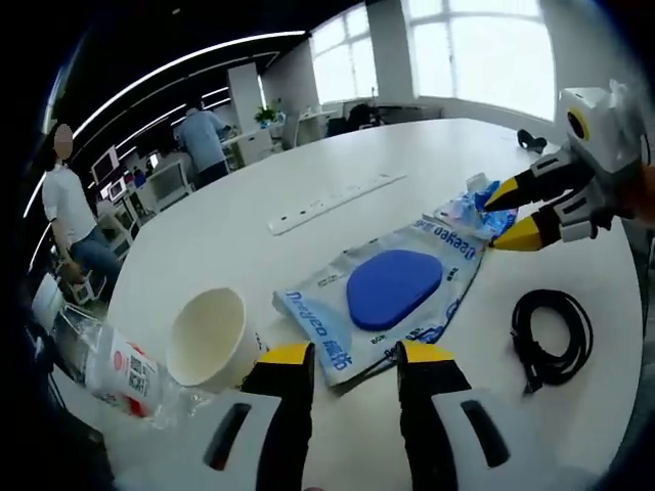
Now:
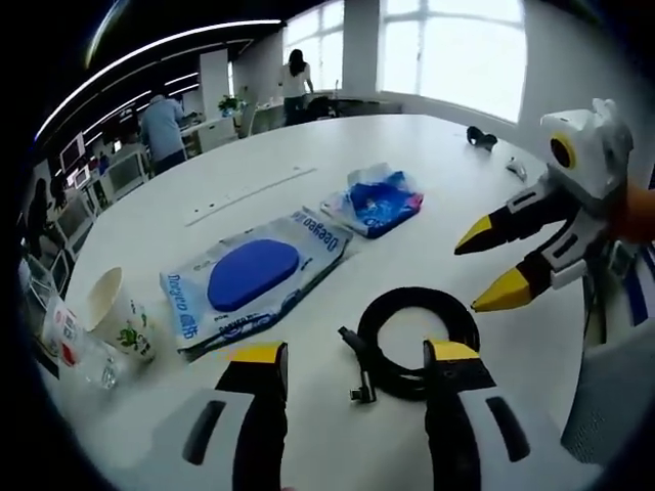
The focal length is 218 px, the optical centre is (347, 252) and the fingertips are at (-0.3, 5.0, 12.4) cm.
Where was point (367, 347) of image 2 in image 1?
[526, 342]
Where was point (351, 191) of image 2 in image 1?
[474, 201]
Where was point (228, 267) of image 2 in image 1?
[367, 281]
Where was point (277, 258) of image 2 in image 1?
[423, 269]
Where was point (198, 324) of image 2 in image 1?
[347, 350]
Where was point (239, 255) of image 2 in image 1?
[375, 267]
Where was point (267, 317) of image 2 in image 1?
[432, 331]
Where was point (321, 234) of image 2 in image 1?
[456, 243]
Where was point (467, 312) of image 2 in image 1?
[577, 313]
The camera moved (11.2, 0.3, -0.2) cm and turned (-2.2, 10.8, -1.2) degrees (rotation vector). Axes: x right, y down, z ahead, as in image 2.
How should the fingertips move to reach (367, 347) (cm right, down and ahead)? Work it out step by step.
Match in image 1: (526, 342)
Lens distortion: too large to triangulate
Estimated depth ≈ 15.2 cm
Right of the camera ≈ 1.5 cm
Down from the camera ≈ 7.1 cm
Offset = (right, down, depth) - fingertips = (1.5, 7.1, 15.2) - (-0.3, 5.0, 12.4) = (1.8, 2.1, 2.8) cm
Between the fingers? no
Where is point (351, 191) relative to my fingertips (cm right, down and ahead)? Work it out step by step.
Match in image 1: (474, 201)
Lens distortion: too large to triangulate
Estimated depth ≈ 26.6 cm
Right of the camera ≈ 0.5 cm
Down from the camera ≈ -7.6 cm
Offset = (right, down, depth) - fingertips = (0.5, -7.6, 26.6) - (-0.3, 5.0, 12.4) = (0.8, -12.6, 14.2) cm
Between the fingers? no
